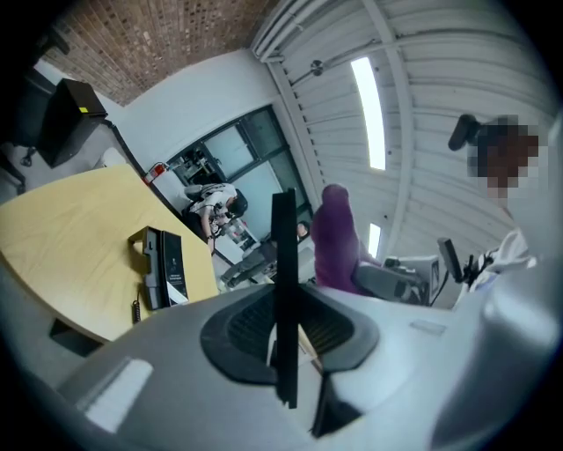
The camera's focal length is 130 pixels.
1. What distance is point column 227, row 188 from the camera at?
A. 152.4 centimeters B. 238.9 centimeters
A
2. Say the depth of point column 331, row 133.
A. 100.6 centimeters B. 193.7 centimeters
B
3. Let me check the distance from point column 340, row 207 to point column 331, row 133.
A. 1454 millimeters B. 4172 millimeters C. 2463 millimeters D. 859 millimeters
C
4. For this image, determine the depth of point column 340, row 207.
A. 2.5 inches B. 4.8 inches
B
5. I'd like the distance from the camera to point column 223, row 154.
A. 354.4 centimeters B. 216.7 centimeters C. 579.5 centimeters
B
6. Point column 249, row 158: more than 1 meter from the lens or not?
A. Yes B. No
A
